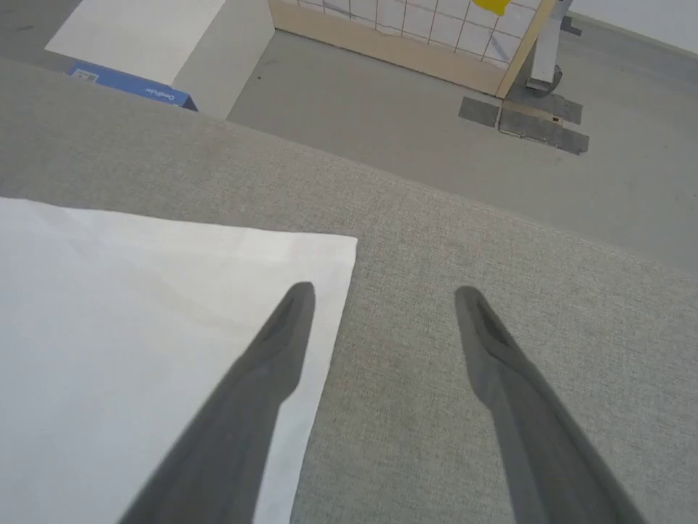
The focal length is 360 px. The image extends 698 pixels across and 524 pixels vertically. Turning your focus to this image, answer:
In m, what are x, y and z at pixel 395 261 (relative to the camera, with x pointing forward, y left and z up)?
(0.209, -0.028, 0.000)

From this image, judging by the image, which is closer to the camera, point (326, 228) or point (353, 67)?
point (326, 228)

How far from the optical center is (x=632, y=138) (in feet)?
2.09

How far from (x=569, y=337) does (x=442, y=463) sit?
10.1cm

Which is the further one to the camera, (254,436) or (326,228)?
(326,228)

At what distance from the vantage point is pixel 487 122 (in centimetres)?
65.2

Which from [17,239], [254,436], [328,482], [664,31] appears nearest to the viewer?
[254,436]

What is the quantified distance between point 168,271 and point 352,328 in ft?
0.34

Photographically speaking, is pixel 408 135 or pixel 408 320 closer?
pixel 408 320

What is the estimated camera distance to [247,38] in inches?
25.61

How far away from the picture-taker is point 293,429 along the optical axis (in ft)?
0.57

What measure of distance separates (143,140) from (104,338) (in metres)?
0.13

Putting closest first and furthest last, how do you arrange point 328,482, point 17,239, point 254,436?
point 254,436, point 328,482, point 17,239

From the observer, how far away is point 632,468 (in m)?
0.17

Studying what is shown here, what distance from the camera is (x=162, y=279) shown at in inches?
7.79

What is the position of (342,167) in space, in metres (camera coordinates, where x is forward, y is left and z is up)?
(0.242, 0.003, 0.064)

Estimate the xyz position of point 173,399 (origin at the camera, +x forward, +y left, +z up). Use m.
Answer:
(0.178, 0.085, -0.067)

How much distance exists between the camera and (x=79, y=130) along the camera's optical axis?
24.2cm

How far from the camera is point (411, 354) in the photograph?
0.19 m

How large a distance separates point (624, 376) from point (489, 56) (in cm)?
59.0

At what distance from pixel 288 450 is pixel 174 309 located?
9.2cm

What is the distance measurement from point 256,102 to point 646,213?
73.5cm

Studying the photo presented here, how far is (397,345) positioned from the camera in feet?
0.62
